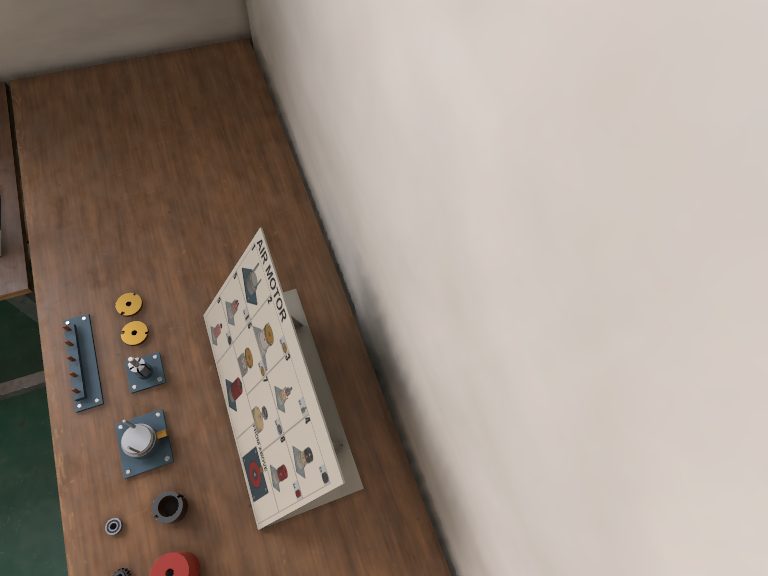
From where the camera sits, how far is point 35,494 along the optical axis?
1572 millimetres

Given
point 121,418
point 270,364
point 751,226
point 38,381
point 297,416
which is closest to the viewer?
point 751,226

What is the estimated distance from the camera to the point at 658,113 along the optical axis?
0.729 feet

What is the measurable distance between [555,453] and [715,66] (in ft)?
0.99

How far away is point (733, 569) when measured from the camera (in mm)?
259

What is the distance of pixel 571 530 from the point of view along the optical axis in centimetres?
42.1

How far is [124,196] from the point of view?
1165mm

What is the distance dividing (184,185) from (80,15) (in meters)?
0.47

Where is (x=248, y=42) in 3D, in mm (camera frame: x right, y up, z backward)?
(-363, 658, -1402)

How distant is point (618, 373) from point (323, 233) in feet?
3.22

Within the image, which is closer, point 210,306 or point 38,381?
point 210,306

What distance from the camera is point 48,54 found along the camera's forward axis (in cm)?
126.8

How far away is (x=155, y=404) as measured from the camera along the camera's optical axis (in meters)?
0.98

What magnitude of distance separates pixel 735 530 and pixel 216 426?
0.88 m

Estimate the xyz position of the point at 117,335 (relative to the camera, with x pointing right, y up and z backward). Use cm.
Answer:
(-52.3, -9.3, -102.8)

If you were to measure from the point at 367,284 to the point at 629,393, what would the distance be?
640 millimetres

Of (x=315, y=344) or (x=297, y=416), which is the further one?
(x=315, y=344)

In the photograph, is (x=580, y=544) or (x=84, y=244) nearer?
(x=580, y=544)

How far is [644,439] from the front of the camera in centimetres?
29.7

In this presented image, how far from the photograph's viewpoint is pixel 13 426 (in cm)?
164.9

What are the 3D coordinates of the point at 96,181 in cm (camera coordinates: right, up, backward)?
(-64.6, 23.9, -117.6)

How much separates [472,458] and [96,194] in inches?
39.58

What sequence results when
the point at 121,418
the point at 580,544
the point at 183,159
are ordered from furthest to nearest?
the point at 183,159 > the point at 121,418 > the point at 580,544
